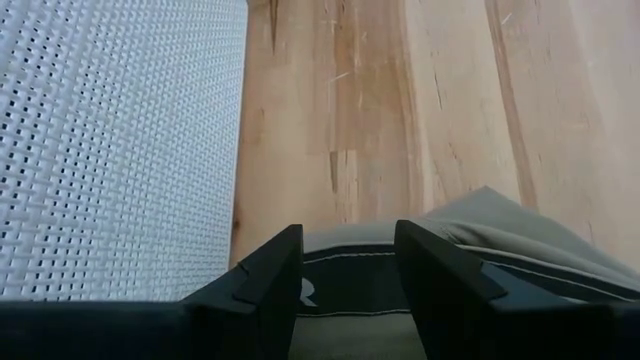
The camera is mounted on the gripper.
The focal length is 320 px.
For this image, determine the depth of the spot at pixel 586,52. Roughly is fine. 19 cm
Need depth of the spot at pixel 458,282 from the camera. Roughly is fine. 7 cm
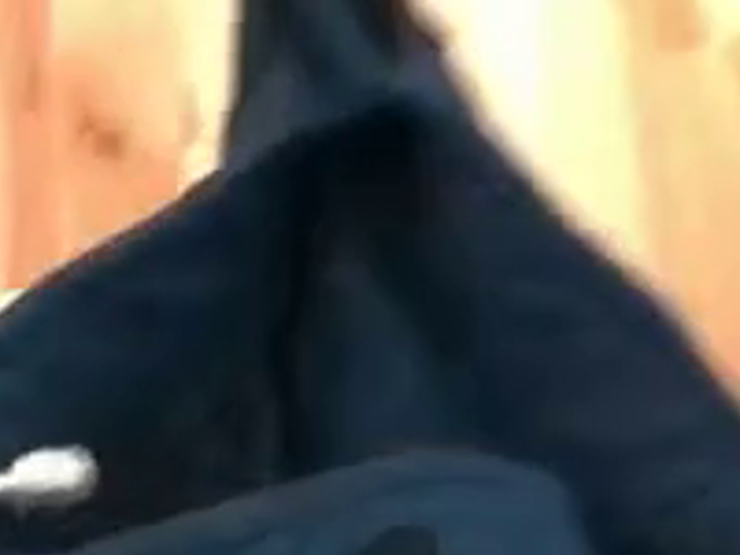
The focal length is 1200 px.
For this image, determine the depth of the spot at pixel 678,460. Roughly is fine. 19 cm
Need depth of the spot at pixel 630,416 from the camera. Roughly is fine. 20 cm
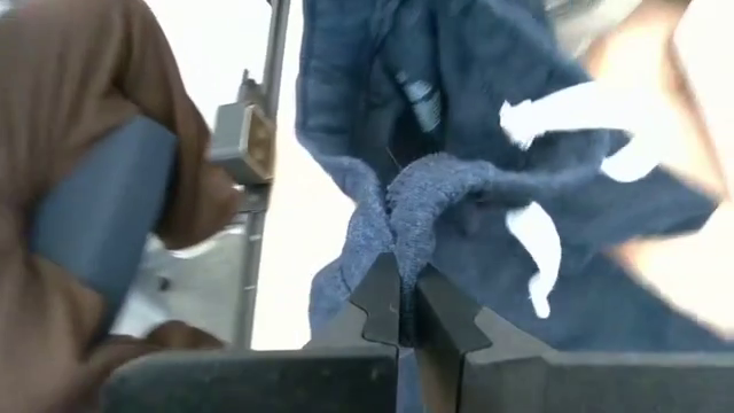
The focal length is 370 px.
For this image, determine the depth of the spot at pixel 647,92. Roughly is fine. 28 cm
Need depth of the spot at pixel 340,217 from the camera. Roughly is fine. 27 cm
